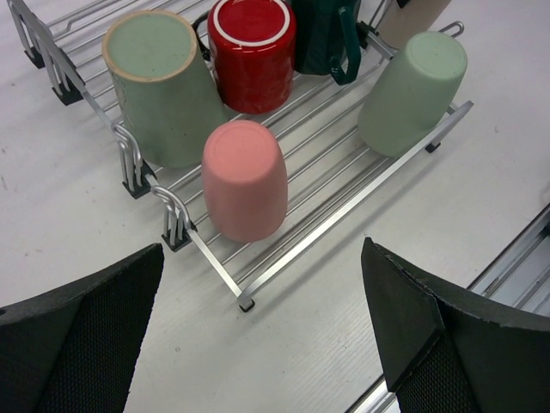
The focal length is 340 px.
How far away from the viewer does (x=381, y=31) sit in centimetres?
44.7

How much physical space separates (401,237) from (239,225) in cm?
20.1

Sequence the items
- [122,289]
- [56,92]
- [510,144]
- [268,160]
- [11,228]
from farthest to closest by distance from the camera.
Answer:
[510,144], [11,228], [56,92], [268,160], [122,289]

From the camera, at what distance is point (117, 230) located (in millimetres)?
364

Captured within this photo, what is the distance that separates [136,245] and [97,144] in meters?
0.137

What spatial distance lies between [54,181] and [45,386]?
371mm

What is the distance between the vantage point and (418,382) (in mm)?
95

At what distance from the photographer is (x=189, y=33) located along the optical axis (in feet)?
0.864

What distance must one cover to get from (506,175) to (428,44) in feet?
0.768

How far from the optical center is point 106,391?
10.0 cm

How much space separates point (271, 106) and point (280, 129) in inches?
2.15

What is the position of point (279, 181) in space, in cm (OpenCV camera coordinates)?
(-0.1, -2.1, 25.2)

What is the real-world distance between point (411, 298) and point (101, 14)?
546 millimetres

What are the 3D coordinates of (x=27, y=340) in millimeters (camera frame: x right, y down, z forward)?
(-54, 28, 70)

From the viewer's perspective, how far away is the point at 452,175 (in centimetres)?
41.1

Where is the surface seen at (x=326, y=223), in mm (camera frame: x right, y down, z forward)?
(38, 12, 278)

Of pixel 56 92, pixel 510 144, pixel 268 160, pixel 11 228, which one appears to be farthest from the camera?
pixel 510 144

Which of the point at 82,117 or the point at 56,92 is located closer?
the point at 56,92

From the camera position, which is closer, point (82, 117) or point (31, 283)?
point (31, 283)

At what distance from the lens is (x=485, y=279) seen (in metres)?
0.370

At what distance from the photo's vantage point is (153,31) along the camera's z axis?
26.3 centimetres

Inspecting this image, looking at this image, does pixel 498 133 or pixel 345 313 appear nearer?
pixel 345 313

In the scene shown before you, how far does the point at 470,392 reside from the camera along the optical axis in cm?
7.2
